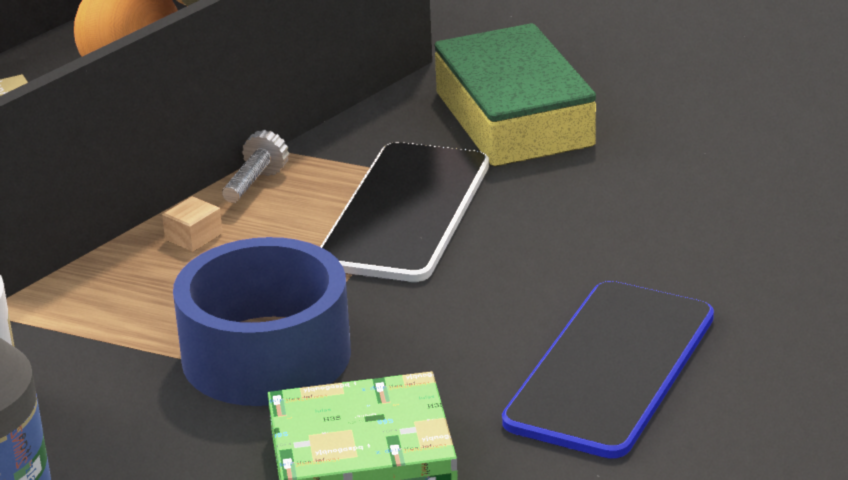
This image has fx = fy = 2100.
The z-distance from the camera to the point at column 73, row 101 is 1215 mm.
From the bolt at column 259, row 161 to the block at column 192, row 223 it is 82 mm.
The point at column 845, row 437 has a depth from the camera of 1084 mm.
The camera sees the block at column 192, row 223 at a depth of 1252 mm.
Relative to the camera, the point at column 388, row 461 sits at a depth of 1039 mm.
A string stretched from the phone at column 608, row 369 to the point at column 435, row 341 would measure 103 mm.
From the camera's viewpoint, the closer of the phone at column 608, row 369 and the bolt at column 259, row 161 is the phone.
Along the camera's viewing axis, the point at column 487, row 55 is 1380 mm out.
